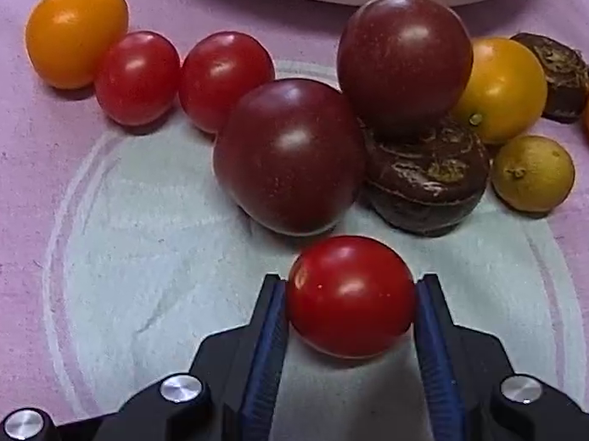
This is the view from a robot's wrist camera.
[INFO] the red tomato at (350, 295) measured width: 28 mm
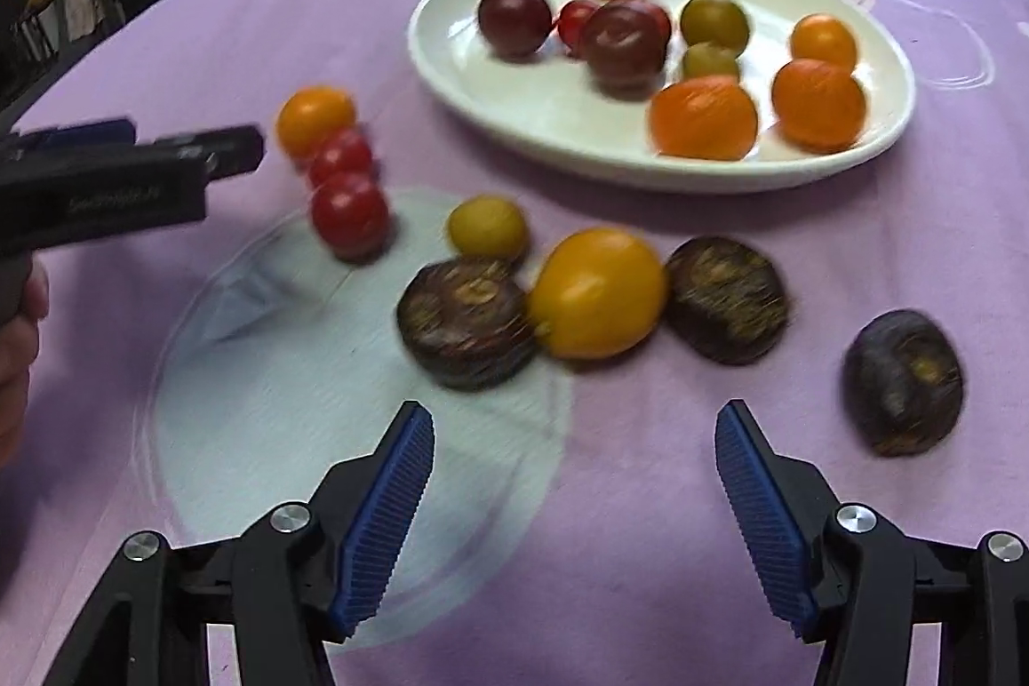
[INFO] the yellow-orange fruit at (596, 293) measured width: 39 mm
